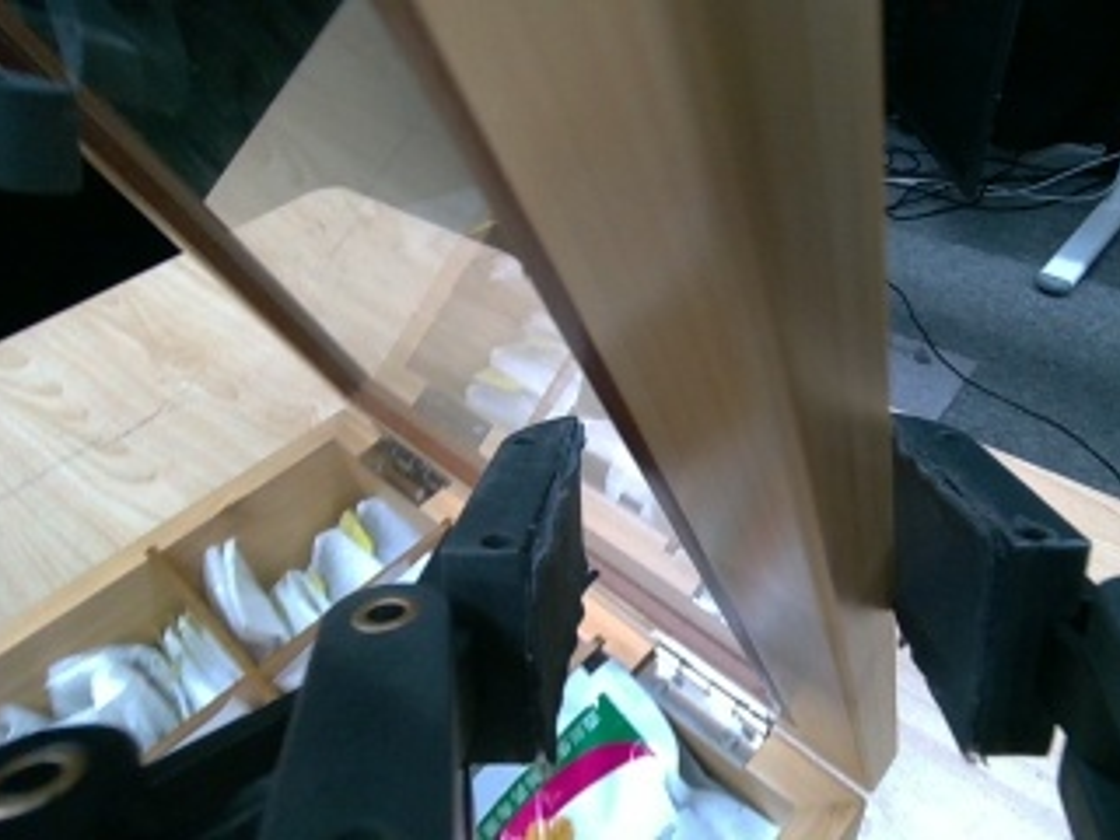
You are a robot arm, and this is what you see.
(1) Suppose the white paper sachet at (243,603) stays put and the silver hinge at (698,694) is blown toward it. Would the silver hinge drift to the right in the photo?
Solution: No
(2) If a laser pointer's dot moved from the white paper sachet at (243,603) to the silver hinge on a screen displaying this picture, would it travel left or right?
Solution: Right
